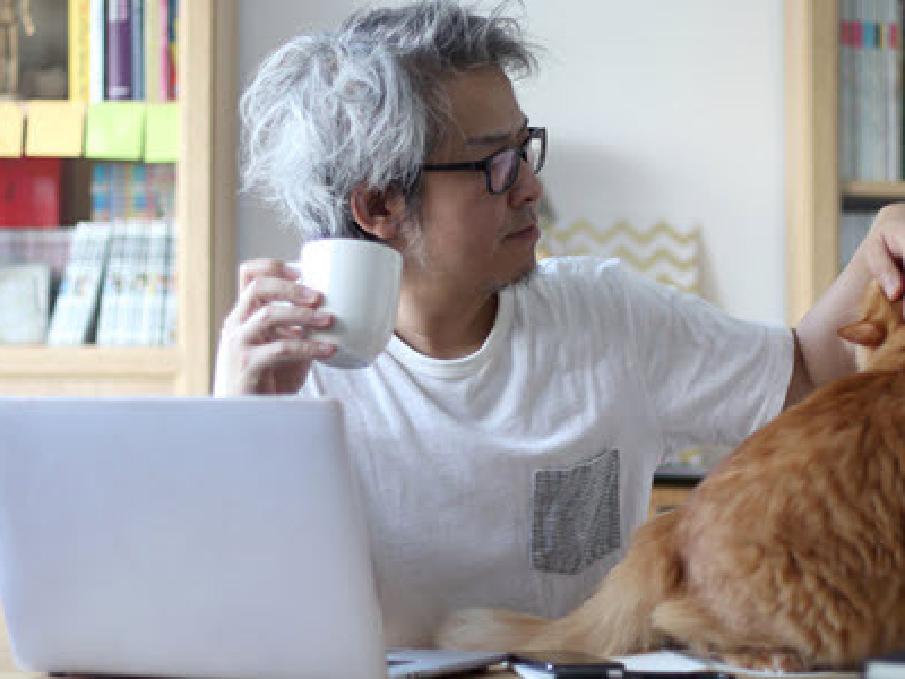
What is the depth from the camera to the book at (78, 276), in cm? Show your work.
Edge pixels: (92, 221), (67, 346)
Physical size parallel to the image plane: about 24.8 cm
Size in pixels = sqrt((92 - 67)^2 + (346 - 221)^2) = 127 px
Focal length: about 1210 px
Distance = focal length * physical size / size in pixels = 1210 * 24.8 / 127 = 236.3 cm
